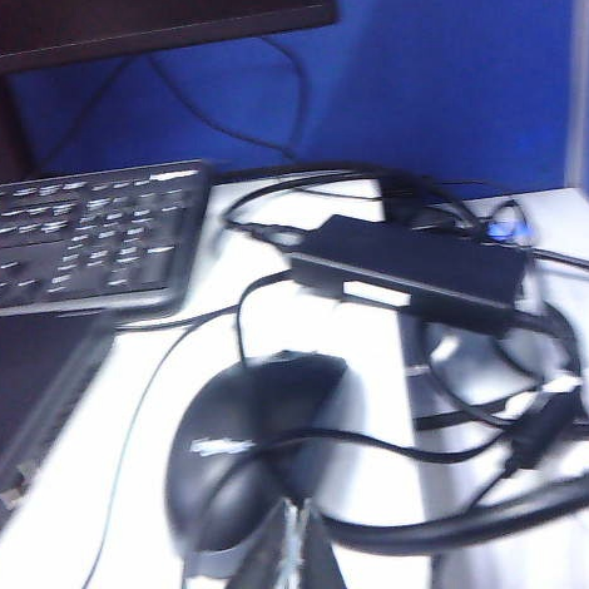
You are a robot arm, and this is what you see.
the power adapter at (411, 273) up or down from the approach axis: down
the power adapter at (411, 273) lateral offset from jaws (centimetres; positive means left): -4
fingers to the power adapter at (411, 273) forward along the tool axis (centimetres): 20
